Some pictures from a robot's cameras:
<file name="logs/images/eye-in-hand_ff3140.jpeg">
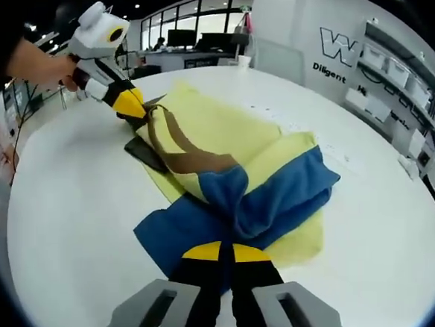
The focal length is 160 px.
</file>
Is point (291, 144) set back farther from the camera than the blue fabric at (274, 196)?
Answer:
Yes.
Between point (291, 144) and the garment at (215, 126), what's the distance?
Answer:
4.3 inches.
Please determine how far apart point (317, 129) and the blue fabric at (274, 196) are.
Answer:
10.6 inches.
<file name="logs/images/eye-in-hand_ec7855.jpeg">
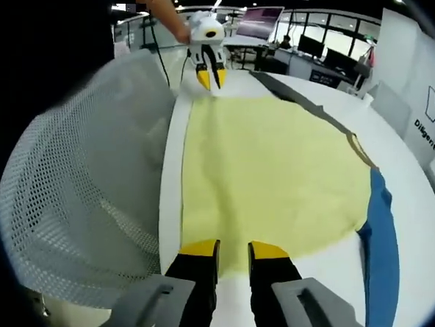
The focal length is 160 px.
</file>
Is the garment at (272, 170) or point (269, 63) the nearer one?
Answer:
The garment at (272, 170).
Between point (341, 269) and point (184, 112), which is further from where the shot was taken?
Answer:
Point (184, 112).
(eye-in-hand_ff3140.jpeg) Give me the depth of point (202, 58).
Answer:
71.0 inches.
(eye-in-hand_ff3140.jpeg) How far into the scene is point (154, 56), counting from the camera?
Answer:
75.2 inches.
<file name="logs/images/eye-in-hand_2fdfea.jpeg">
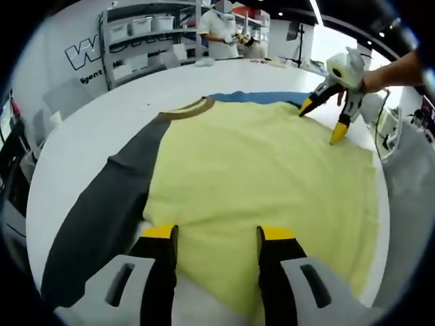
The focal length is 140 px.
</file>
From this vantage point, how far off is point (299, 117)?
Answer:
10.7 inches.
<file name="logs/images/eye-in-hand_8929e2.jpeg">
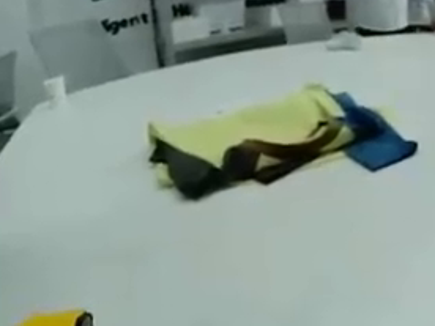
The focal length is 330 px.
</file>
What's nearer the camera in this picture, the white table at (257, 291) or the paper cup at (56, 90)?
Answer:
The white table.
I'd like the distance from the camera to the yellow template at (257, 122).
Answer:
19.1 inches.
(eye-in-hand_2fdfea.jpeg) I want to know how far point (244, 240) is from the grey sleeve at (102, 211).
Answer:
6.3 inches.
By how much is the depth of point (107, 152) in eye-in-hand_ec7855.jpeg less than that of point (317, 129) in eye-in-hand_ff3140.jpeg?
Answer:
5.3 inches.
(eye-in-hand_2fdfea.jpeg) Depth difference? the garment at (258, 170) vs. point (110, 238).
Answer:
2.6 inches.
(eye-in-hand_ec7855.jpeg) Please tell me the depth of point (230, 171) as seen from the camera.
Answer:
8.3 inches.
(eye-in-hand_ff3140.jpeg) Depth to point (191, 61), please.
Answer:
68.9 inches.
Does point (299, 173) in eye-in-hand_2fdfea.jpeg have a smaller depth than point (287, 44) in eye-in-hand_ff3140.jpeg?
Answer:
Yes.
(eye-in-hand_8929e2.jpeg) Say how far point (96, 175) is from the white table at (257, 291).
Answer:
12.3 inches.
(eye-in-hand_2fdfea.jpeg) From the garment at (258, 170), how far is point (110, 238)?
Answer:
7.2 inches.
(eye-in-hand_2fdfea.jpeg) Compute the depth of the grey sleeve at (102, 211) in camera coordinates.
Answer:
4.7 inches.
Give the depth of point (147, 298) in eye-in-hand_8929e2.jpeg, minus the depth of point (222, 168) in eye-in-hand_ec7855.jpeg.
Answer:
1.4 inches.
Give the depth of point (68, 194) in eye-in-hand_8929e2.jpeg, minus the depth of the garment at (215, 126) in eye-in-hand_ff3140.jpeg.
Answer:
7.9 inches.
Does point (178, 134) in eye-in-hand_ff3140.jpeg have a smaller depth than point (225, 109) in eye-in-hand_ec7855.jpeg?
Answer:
Yes.
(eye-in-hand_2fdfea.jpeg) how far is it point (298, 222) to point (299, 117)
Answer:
9.5 inches.
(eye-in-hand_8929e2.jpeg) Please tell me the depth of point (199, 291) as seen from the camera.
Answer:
9.8 inches.
